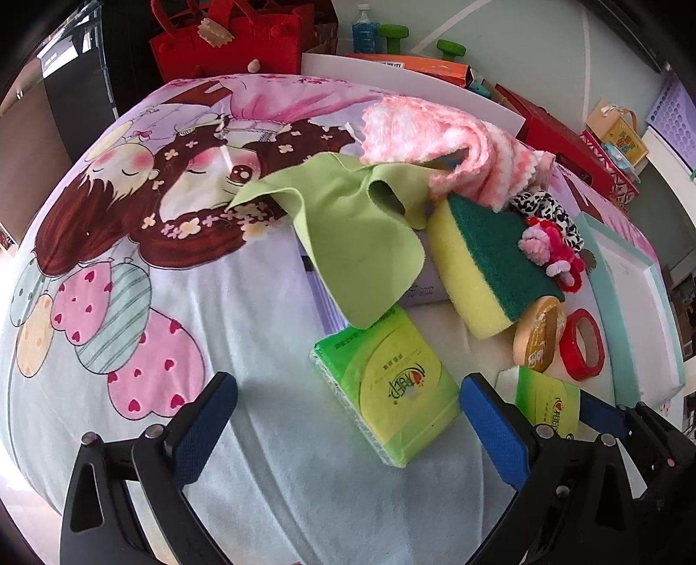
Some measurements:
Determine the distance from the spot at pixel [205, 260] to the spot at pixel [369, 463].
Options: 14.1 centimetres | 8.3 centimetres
14.1 centimetres
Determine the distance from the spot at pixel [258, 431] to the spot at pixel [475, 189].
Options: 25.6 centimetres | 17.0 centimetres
17.0 centimetres
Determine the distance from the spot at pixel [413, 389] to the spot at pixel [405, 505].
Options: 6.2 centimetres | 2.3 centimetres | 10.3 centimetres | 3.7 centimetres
6.2 centimetres
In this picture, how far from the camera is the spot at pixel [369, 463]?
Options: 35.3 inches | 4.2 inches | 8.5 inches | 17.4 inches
4.2 inches
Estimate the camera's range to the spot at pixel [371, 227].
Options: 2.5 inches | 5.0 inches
5.0 inches
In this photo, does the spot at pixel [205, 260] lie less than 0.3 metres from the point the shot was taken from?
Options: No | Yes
Yes
